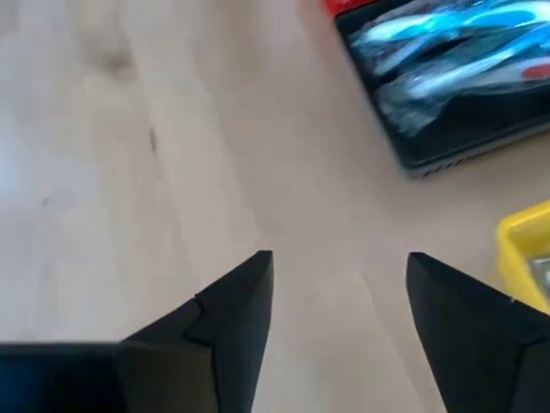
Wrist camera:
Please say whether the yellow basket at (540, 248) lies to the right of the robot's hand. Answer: yes
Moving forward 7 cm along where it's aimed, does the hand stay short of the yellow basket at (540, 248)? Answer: yes
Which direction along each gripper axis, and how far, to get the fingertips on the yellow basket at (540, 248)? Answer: right 11.9 cm, then down 4.0 cm, then forward 9.0 cm
